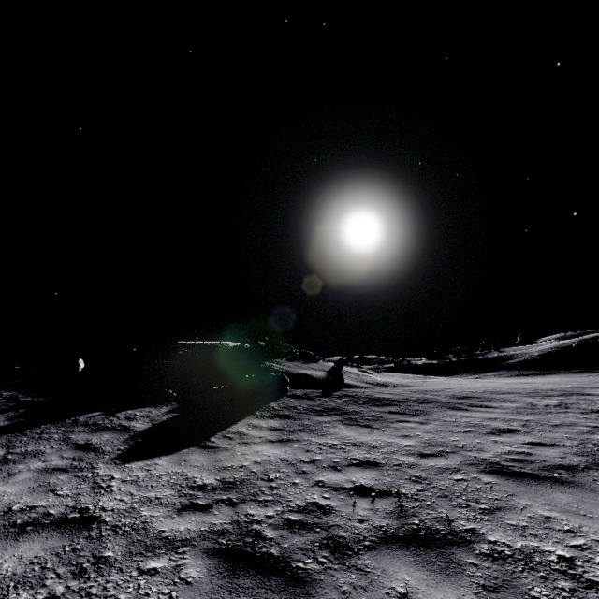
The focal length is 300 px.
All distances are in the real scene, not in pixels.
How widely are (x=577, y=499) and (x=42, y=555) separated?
6.12 m

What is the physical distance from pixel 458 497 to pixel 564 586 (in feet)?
5.00

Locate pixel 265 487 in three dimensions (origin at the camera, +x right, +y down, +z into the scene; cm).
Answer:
(-51, 280, 447)

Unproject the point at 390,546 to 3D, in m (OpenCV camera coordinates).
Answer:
(0.92, 2.48, 3.02)

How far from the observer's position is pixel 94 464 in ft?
17.9

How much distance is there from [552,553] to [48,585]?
15.1ft

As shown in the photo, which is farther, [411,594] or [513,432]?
[513,432]

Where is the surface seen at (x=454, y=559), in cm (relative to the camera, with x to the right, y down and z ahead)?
(145, 242, 279)

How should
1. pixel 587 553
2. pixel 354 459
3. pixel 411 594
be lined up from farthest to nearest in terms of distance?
pixel 354 459
pixel 587 553
pixel 411 594

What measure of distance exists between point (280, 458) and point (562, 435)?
5.99 metres

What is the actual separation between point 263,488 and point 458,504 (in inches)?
103

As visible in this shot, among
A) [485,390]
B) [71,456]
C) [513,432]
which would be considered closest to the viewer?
[71,456]

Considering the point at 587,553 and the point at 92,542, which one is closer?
the point at 587,553

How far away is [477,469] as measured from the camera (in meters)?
4.79

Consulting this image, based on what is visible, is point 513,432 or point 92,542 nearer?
point 92,542

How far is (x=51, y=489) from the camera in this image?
4.44 metres

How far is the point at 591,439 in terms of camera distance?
6031 mm

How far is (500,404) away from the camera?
10.5 metres

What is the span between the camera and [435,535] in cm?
315

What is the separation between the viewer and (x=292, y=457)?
5.70 metres

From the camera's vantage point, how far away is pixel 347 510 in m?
3.72

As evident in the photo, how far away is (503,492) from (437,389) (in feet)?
38.3

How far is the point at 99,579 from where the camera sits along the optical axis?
270cm
